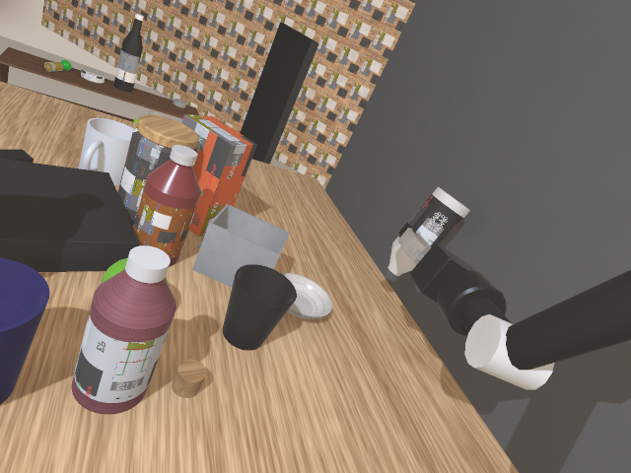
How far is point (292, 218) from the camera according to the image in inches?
33.48

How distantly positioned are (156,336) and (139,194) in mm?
290

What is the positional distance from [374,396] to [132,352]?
0.996 ft

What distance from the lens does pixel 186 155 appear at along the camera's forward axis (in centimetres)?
48.5

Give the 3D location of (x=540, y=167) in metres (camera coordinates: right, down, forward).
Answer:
(0.330, -0.102, 0.608)

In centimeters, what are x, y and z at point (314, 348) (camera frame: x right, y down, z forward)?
(-0.2, 14.5, 53.3)

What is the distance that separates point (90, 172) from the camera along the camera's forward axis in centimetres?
57.8

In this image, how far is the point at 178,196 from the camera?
490mm

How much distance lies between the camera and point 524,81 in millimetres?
665

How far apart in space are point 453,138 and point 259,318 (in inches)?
21.09

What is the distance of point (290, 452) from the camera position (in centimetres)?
39.0

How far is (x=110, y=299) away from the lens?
30.5 cm

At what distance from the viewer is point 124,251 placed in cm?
48.6

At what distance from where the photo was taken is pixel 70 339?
391mm

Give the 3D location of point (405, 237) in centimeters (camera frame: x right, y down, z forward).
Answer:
(13.4, 0.2, 61.2)
